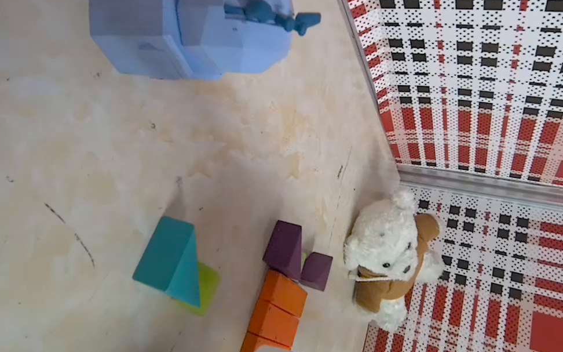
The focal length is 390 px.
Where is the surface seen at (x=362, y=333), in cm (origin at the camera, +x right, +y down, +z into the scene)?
(16.4, 29.3, 79.0)

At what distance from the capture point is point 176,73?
0.200 meters

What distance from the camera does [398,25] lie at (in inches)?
22.30

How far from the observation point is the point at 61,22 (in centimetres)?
18.9

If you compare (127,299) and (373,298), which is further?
(373,298)

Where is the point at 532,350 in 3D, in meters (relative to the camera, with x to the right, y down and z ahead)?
(0.479, 0.310, 0.743)

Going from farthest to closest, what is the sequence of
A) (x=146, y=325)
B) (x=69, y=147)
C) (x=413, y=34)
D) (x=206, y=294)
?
(x=413, y=34)
(x=206, y=294)
(x=146, y=325)
(x=69, y=147)

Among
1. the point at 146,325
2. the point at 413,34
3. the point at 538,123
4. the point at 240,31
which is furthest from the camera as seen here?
the point at 538,123

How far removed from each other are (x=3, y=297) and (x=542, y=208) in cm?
93.2

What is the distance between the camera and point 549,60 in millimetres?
518

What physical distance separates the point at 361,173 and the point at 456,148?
0.287 metres

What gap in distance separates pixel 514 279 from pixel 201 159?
765mm

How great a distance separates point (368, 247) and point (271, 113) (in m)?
0.311

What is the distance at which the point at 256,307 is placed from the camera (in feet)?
1.286

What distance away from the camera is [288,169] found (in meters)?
0.417

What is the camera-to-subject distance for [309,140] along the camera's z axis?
450mm

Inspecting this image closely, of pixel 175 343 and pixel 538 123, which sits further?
pixel 538 123

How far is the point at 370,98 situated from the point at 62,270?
1.685 feet

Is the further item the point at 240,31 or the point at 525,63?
the point at 525,63

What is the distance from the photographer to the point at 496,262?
0.819 m

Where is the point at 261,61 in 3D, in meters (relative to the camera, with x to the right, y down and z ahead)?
(-0.009, -0.051, 0.184)

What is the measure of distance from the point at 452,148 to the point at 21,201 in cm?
79.3

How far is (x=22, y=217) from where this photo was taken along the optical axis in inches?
7.44
